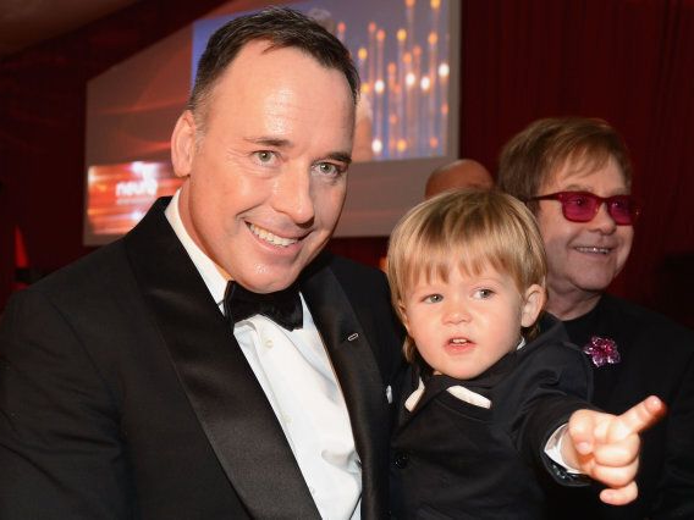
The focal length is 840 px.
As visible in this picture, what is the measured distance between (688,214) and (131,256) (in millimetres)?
5517

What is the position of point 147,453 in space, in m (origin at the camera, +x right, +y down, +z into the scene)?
(-0.40, 0.39, 1.69)

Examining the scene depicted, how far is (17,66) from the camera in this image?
12920 mm

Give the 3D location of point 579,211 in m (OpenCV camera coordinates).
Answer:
(0.71, -0.15, 2.59)

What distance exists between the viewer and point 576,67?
23.0ft

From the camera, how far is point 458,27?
7604mm

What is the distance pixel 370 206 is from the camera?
8.34 metres

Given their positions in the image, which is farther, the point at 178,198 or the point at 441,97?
the point at 441,97

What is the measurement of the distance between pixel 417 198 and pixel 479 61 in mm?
1369

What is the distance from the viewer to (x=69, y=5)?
10786 mm

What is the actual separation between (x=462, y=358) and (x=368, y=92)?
6.72 meters

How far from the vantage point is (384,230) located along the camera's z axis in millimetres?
8287

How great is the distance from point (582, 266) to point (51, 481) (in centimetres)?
163

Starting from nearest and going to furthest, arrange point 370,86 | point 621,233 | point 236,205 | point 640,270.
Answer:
point 236,205 → point 621,233 → point 640,270 → point 370,86

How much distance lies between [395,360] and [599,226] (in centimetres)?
78

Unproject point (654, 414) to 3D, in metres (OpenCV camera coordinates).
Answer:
(0.40, 0.20, 1.10)

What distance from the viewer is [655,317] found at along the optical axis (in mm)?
2561

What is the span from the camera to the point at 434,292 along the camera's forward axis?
2.03 m

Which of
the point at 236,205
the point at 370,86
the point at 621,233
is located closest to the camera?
the point at 236,205

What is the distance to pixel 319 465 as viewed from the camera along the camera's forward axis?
6.31ft

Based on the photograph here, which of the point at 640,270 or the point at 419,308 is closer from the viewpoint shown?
the point at 419,308

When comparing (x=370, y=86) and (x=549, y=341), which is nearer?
(x=549, y=341)

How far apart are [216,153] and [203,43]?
8447mm
